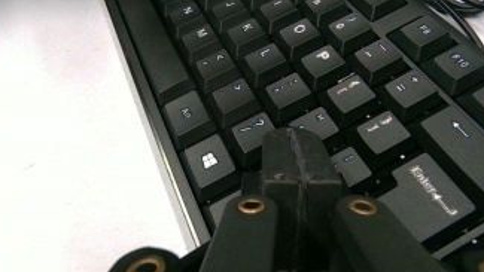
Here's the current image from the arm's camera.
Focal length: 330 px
<question>Does the keys need to move down or up in the image so that it reaches the Enter key?</question>
<answer>down</answer>
<question>Would a person carrying the keys over to the Enter key have to move it toward the right or the left side of the photo?</question>
<answer>right</answer>
<question>is a 36 mm opening between the fingers too small for one of the keys? Yes or no?</question>
<answer>no</answer>
